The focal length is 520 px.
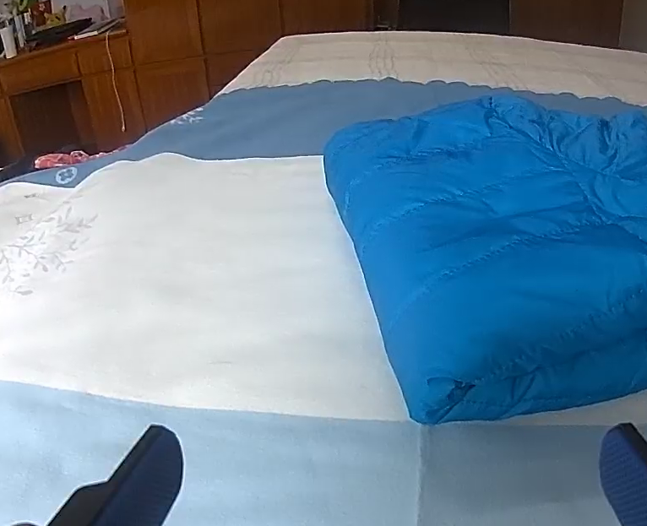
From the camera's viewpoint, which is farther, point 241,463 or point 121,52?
point 121,52

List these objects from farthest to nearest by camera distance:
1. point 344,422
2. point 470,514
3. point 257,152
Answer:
point 257,152 > point 344,422 > point 470,514

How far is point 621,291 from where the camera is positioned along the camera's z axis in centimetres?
27.7

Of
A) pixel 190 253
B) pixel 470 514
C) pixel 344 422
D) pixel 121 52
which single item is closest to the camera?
pixel 470 514

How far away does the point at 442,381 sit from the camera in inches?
11.47

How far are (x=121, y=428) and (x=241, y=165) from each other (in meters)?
0.388

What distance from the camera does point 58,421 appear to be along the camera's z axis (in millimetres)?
344

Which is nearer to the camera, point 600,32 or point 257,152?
point 257,152

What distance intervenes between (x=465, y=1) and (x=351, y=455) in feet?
6.419

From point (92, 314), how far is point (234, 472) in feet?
0.735

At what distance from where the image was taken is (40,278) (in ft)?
1.622

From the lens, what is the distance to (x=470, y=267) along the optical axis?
0.319 m

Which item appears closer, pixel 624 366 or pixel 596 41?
pixel 624 366

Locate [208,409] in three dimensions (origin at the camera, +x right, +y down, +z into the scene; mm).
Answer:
(-82, 100, 343)

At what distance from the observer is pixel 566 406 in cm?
30.0

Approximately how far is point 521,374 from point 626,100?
80.8cm

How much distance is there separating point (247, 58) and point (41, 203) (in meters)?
1.750

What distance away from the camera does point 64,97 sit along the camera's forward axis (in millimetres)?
2386

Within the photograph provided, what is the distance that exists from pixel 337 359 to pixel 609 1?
2.906m

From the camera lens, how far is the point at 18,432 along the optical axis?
33.8cm

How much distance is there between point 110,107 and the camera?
2.349m

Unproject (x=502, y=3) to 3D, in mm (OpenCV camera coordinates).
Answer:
(668, -1032, 1765)

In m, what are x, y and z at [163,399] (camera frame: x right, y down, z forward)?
(-0.118, 0.097, 0.355)
